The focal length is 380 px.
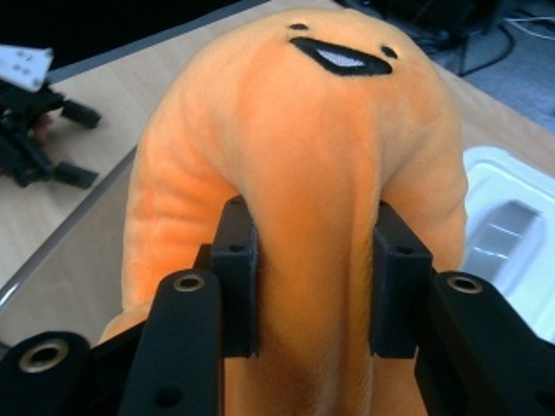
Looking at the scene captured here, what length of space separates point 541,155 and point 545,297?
184 millimetres

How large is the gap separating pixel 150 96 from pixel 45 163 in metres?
0.178

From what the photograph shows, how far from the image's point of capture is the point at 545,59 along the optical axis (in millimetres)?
1532

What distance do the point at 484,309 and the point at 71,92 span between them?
0.551 m

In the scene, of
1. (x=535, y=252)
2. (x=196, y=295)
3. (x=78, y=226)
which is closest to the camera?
(x=196, y=295)

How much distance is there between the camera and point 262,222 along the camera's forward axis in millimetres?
86

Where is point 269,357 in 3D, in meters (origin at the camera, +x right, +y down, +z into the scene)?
(-0.002, 0.034, 0.086)

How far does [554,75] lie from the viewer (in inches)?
57.98

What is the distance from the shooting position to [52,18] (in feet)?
1.944

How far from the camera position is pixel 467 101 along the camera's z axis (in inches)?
18.83

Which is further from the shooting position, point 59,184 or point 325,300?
point 59,184

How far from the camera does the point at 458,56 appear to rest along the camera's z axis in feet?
5.051

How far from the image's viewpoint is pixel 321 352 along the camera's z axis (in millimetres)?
86

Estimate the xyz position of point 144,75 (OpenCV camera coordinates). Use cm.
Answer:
(-18.2, -18.2, 50.9)

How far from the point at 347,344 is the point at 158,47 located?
56.4 centimetres

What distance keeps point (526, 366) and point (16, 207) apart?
446 millimetres

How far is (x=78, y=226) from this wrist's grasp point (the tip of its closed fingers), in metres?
0.169

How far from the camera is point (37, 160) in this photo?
0.346 metres

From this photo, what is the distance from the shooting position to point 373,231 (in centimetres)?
8.6

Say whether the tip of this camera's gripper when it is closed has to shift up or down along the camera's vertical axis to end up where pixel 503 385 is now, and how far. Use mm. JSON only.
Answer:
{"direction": "down", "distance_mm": 16}

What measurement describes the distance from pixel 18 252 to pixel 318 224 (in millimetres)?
369

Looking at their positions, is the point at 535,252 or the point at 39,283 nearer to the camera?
the point at 39,283

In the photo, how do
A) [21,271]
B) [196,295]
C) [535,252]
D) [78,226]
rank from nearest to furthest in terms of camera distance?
1. [196,295]
2. [21,271]
3. [78,226]
4. [535,252]

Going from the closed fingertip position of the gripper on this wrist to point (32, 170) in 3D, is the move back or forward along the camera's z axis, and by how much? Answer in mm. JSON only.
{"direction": "forward", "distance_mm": 229}

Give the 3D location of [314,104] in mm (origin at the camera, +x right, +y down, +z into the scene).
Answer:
(8, -23, 84)

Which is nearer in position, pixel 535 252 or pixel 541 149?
pixel 535 252

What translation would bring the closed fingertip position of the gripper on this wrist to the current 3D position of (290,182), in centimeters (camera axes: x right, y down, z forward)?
(-0.3, -1.2, -2.9)
